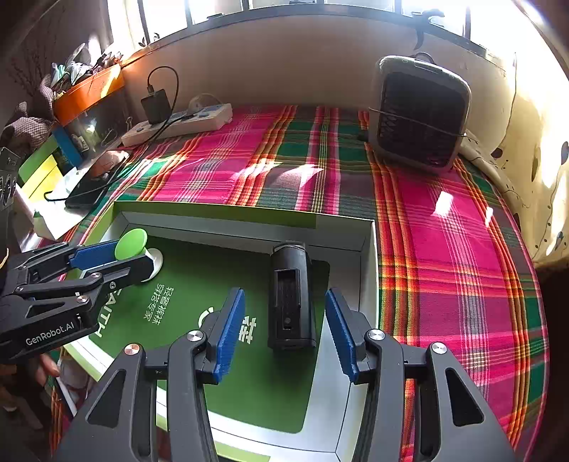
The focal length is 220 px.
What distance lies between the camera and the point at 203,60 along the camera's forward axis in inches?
12.99

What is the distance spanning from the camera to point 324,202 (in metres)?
0.199

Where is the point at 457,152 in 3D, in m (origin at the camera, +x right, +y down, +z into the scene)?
(0.203, -0.100, 0.180)

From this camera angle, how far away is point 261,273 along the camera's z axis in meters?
0.155

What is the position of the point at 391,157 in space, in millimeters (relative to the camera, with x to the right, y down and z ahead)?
(131, -98, 229)

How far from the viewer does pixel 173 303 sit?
0.144m

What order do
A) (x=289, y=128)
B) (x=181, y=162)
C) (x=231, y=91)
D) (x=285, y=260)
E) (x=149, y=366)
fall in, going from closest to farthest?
1. (x=149, y=366)
2. (x=285, y=260)
3. (x=181, y=162)
4. (x=289, y=128)
5. (x=231, y=91)

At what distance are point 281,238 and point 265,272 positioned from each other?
2.7 centimetres

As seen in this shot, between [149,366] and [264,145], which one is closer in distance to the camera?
[149,366]

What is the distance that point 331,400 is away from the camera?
0.326ft

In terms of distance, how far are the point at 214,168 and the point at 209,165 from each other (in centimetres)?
1.2

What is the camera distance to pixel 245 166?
24.5cm

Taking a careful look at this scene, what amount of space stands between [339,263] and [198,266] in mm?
107

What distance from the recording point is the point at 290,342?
4.20 inches

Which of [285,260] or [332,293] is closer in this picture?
[332,293]

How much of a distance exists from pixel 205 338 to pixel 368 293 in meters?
0.092

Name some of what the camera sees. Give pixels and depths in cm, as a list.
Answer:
- small grey fan heater (419,113): 17.2 cm
- plaid cloth (444,248): 15.6 cm

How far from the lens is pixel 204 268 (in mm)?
161
